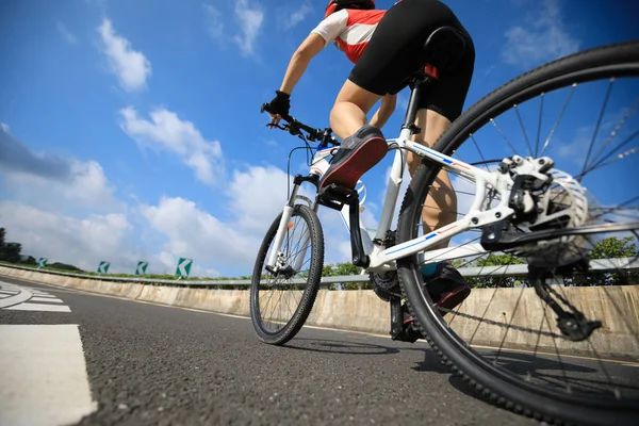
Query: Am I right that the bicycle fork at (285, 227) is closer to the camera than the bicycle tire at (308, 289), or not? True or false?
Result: False
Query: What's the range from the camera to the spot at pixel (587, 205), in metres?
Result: 0.972
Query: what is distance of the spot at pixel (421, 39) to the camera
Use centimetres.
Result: 147.1
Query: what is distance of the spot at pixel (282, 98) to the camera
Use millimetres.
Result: 1973
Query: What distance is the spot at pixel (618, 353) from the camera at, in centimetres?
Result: 198.4
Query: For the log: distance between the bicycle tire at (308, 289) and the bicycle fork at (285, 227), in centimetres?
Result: 53.1
